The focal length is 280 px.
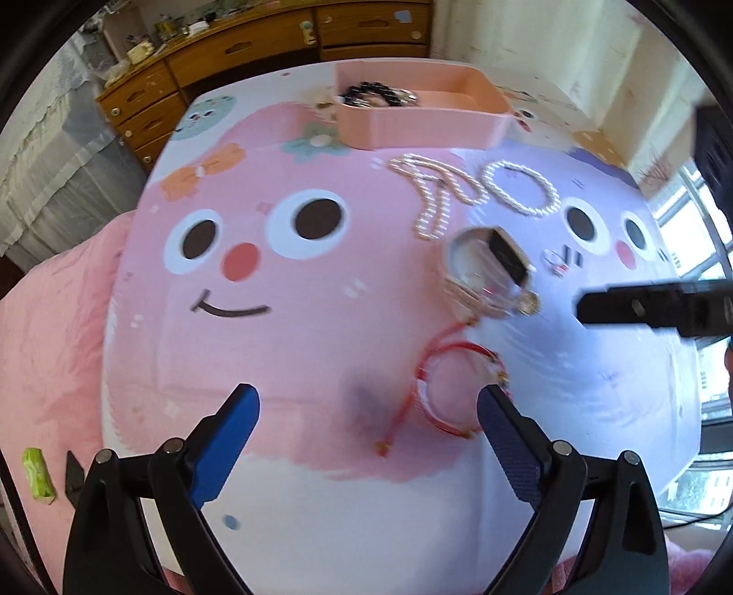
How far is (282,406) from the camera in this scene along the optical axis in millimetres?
169

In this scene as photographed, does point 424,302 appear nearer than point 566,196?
Yes

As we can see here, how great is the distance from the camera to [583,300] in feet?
0.360

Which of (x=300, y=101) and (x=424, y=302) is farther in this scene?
(x=300, y=101)

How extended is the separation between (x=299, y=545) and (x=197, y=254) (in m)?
0.241

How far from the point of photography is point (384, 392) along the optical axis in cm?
16.9

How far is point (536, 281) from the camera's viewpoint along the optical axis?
0.611 ft

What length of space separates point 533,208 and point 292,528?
0.317 m

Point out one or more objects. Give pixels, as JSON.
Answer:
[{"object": "red bracelet", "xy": [451, 393]}]

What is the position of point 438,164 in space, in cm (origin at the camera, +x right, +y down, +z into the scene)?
(6.5, -13.1, 22.3)

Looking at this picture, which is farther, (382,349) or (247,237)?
(247,237)

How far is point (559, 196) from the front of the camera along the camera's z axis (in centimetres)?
21.2

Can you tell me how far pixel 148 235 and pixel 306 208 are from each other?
179 mm

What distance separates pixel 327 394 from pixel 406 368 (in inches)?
2.03

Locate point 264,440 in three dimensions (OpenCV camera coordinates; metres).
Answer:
(-0.066, 0.085, 0.162)

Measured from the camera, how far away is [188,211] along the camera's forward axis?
226 mm

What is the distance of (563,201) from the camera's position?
0.211 m

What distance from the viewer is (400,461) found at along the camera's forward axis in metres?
0.155
